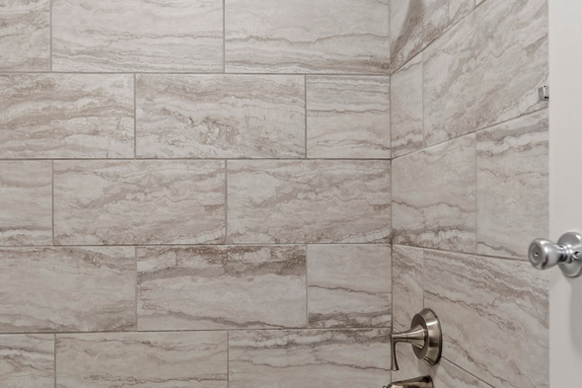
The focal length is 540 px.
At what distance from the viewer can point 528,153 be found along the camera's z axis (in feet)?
3.42

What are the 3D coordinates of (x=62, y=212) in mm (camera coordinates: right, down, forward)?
(-727, 59, 1646)

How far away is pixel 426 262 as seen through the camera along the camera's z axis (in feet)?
5.02

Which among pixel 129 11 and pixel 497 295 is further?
pixel 129 11

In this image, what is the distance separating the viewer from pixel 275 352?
1.74 meters

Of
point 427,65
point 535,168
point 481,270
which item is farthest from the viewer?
point 427,65

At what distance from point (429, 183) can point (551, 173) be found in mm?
563

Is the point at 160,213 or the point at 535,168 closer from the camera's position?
the point at 535,168

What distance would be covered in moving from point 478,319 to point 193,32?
119cm

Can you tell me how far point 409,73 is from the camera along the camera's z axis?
65.6 inches

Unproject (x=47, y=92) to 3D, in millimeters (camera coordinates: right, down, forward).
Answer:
(-773, -323, 1657)

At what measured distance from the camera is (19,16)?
5.46 ft

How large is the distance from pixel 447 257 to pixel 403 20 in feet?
2.47

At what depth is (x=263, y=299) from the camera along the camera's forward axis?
174cm

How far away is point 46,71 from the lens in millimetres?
1663

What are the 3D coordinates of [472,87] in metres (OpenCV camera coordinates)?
(0.40, -0.24, 1.27)

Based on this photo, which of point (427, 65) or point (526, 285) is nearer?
point (526, 285)

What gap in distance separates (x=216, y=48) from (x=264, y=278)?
76cm

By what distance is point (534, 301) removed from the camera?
1018 mm

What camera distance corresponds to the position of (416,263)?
160cm

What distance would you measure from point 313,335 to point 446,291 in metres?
0.52

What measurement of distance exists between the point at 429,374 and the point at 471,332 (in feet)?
0.93

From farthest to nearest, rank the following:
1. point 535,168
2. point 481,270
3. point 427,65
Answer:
point 427,65 → point 481,270 → point 535,168
